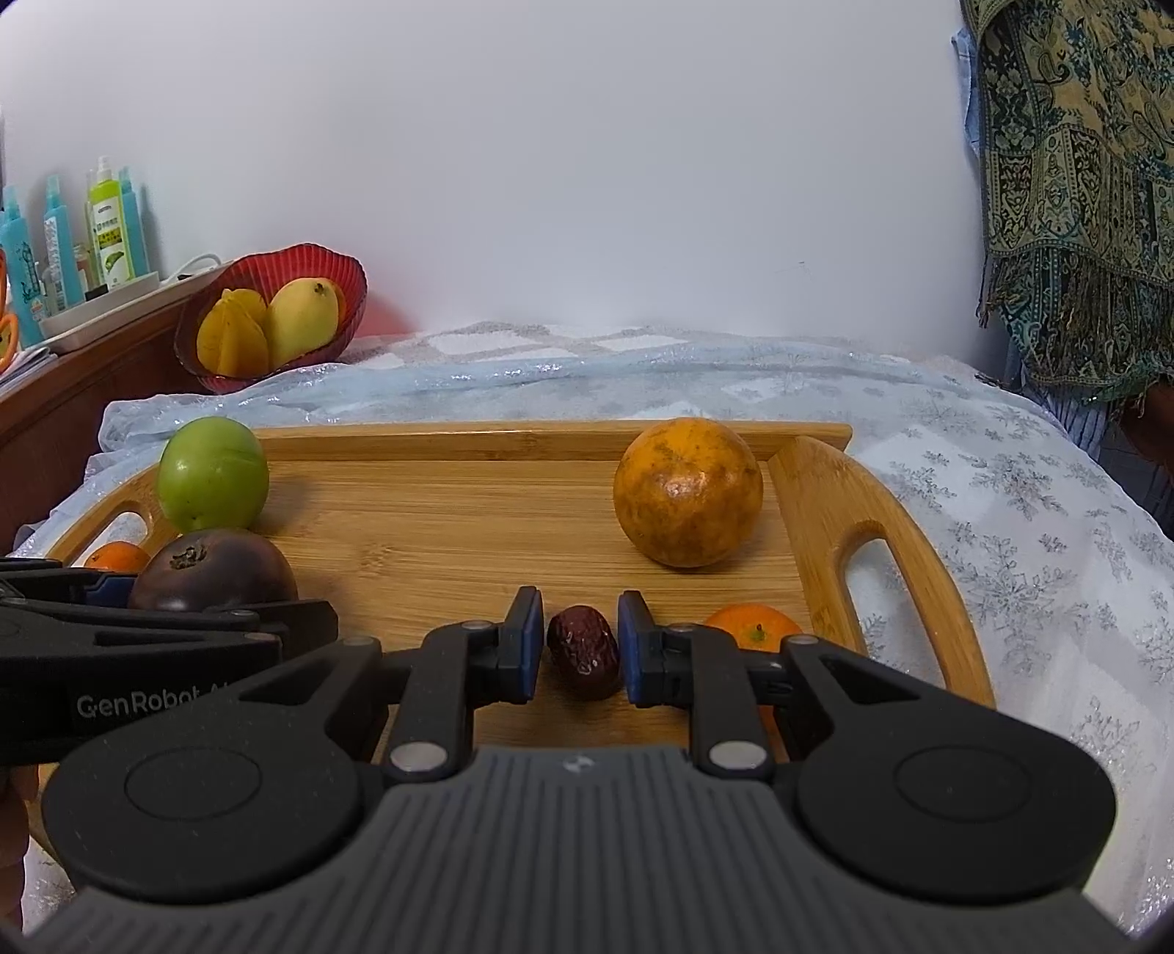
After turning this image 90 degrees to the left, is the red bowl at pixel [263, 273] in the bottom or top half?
bottom
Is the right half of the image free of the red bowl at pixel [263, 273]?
yes
